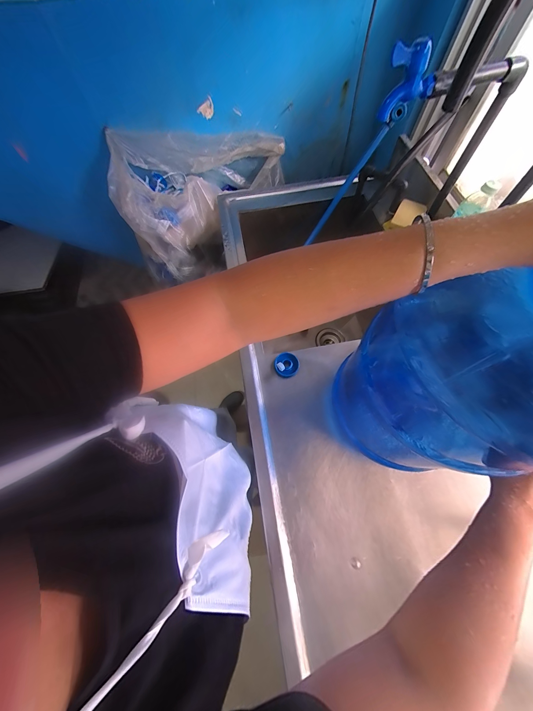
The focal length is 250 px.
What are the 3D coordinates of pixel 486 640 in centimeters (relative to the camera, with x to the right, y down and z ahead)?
(19.6, 25.4, 21.9)

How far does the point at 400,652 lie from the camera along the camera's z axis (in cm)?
22.5

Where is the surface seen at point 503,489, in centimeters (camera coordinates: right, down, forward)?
(29.9, 16.9, 31.1)

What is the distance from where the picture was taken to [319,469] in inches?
19.49

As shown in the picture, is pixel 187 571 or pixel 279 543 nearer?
pixel 187 571

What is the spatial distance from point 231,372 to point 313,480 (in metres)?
1.57

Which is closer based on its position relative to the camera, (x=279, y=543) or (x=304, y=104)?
(x=279, y=543)

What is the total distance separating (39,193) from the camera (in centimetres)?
87.6

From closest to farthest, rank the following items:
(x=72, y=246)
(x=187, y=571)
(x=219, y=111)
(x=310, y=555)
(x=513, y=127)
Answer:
(x=187, y=571) → (x=310, y=555) → (x=513, y=127) → (x=219, y=111) → (x=72, y=246)

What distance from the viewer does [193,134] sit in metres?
0.84

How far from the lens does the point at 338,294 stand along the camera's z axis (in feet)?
0.68

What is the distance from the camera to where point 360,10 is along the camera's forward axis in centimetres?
65.4

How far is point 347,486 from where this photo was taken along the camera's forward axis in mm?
483

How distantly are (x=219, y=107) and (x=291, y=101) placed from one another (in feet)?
0.80

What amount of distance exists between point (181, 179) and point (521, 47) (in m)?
0.96

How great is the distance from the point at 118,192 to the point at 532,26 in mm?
1132

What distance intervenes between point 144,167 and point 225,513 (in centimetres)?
113.3

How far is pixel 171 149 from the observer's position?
86.0 centimetres

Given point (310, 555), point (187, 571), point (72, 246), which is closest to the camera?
point (187, 571)

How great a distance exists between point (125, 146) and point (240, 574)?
1219 mm

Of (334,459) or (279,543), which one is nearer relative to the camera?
(279,543)

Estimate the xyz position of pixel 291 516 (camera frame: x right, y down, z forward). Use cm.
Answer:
(4.6, 30.1, 46.0)

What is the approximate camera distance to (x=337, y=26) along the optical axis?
0.68 metres
